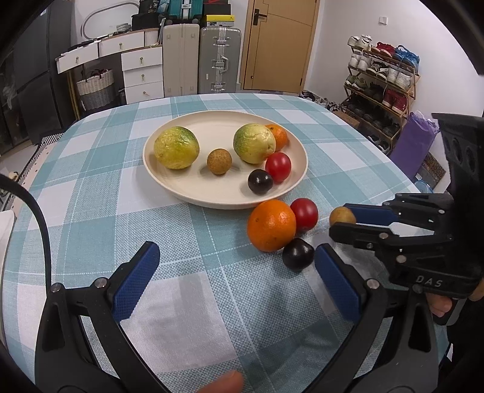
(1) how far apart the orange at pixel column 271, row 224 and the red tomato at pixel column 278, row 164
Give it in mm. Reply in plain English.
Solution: The orange at pixel column 271, row 224 and the red tomato at pixel column 278, row 164 sit about 93 mm from each other.
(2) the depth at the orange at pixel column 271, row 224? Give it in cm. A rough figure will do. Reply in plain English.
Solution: The orange at pixel column 271, row 224 has a depth from the camera of 15 cm.
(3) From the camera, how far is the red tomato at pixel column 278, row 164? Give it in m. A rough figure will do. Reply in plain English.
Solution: The z-distance from the camera to the red tomato at pixel column 278, row 164 is 0.22 m.
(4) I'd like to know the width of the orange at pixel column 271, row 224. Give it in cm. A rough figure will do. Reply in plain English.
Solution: A gripper closing on the orange at pixel column 271, row 224 needs an opening of about 5 cm.
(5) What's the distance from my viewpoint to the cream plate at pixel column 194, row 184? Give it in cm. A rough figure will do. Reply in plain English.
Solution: In camera coordinates, the cream plate at pixel column 194, row 184 has a depth of 22 cm.
